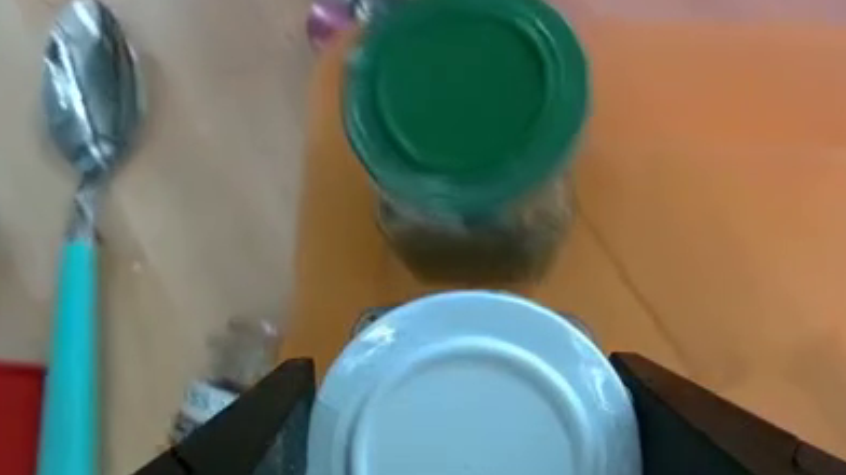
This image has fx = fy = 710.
**Question:** State the up/down offset of the green-lidded jar at [467, 109] from the gripper's pointing line in the gripper's frame. Answer in centimeters. Tell me briefly.
**Answer:** It's 4.0 cm up.

**Question:** How much more must the gripper move forward for its fingers to be level with the green-lidded jar at [467, 109] (centimeters)? Tell me briefly.
**Answer:** 2.9 cm or so.

**Question:** Give the lateral move that would center the gripper on the round white lid at [473, 458]. Answer in centimeters. Tell me briefly.
**Answer:** Probably 0.2 cm to the left.

